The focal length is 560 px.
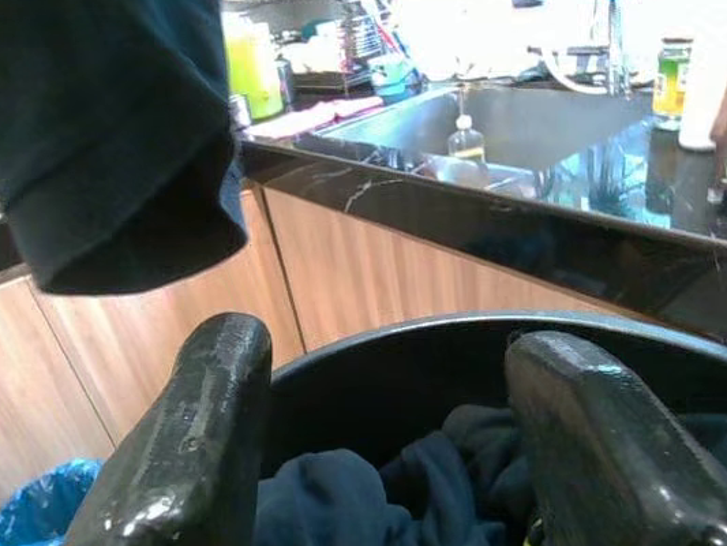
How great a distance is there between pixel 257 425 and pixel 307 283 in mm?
1196

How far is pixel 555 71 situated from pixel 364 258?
1.748 ft

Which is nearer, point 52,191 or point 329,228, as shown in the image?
point 52,191

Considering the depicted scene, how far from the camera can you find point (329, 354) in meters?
0.290

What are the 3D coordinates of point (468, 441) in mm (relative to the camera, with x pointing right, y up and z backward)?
(57, -93, -303)

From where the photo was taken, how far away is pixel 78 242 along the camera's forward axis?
0.495 feet

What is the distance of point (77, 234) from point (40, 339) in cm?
110.8

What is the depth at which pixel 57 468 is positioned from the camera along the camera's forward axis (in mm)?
1192

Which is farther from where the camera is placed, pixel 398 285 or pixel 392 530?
pixel 398 285

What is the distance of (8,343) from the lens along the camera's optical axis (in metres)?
1.048

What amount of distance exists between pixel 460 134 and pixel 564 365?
1098mm

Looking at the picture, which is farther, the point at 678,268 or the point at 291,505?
the point at 678,268

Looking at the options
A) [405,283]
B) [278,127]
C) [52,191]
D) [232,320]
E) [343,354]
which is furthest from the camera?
[278,127]

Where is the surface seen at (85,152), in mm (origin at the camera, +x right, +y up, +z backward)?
(-78, 34, -150)

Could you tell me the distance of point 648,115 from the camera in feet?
2.718

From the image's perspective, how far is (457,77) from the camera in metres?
1.335

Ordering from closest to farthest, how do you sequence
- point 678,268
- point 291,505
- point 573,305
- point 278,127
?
point 291,505, point 678,268, point 573,305, point 278,127

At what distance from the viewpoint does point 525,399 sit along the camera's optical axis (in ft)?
0.314

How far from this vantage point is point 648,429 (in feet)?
0.219

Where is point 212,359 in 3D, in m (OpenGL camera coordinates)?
(-0.022, -0.012, -0.077)

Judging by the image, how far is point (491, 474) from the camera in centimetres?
27.3

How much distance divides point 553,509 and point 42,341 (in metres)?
1.220

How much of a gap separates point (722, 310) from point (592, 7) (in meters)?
0.737
